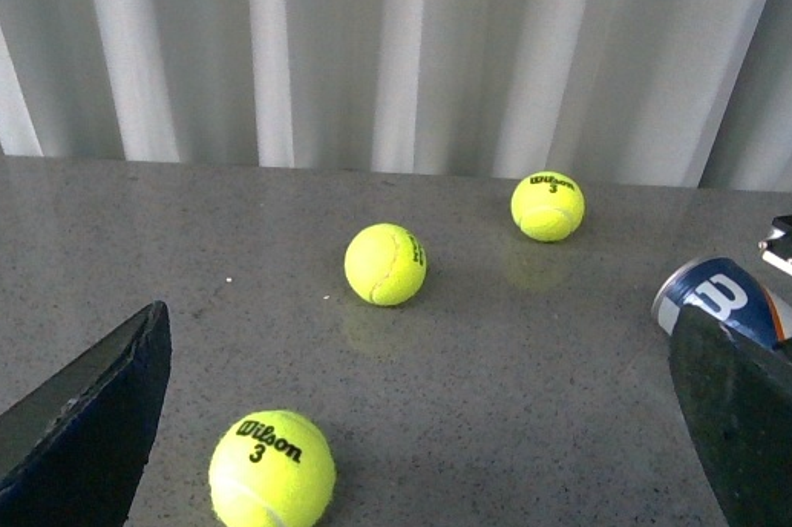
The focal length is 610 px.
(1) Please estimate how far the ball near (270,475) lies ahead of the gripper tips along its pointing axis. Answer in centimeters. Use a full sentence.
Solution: Ignoring sideways offset, the ball near (270,475) is ahead of the fingertips along the approach axis by 12.2 centimeters.
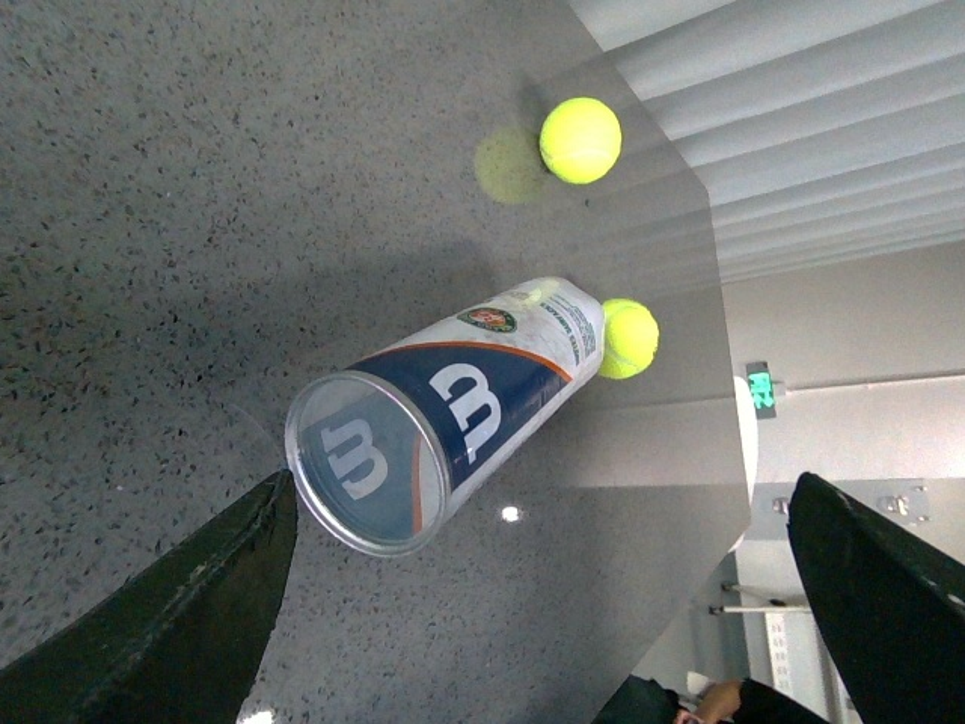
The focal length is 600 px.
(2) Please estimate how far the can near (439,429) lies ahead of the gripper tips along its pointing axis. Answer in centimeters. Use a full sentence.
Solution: Ignoring sideways offset, the can near (439,429) is ahead of the fingertips along the approach axis by 7.9 centimeters.
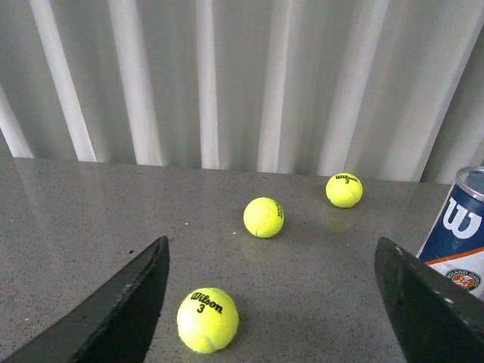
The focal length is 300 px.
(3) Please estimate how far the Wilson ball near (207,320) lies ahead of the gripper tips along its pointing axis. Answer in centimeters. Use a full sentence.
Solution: Ignoring sideways offset, the Wilson ball near (207,320) is ahead of the fingertips along the approach axis by 12.4 centimeters.
